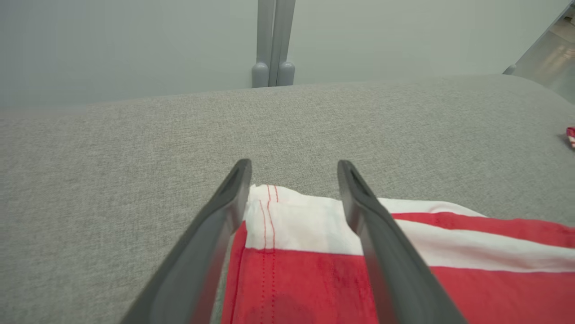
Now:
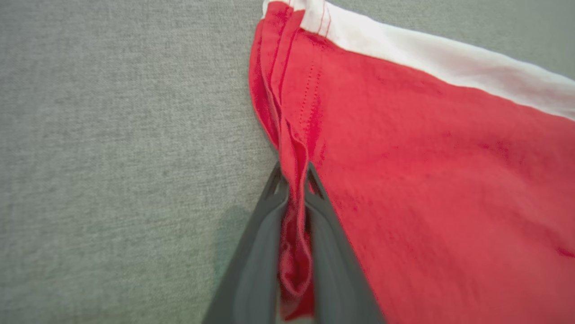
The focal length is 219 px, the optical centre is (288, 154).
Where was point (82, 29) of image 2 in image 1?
[74, 262]
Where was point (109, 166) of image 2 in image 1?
out of view
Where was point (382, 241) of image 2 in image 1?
out of view
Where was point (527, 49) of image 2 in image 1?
[510, 166]
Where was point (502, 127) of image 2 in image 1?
[509, 302]
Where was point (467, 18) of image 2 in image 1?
[442, 152]
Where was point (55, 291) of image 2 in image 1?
out of view
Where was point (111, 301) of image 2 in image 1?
out of view
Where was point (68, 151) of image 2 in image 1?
out of view
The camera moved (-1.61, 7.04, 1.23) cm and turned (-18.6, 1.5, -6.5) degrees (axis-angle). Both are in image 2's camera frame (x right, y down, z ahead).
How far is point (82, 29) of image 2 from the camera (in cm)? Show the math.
In image 1: (74, 262)
Lens distortion: too large to triangulate
Depth by eye: about 10.5 cm
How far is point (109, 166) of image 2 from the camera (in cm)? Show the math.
In image 1: out of view, so can't triangulate
Depth by eye: about 8.8 cm
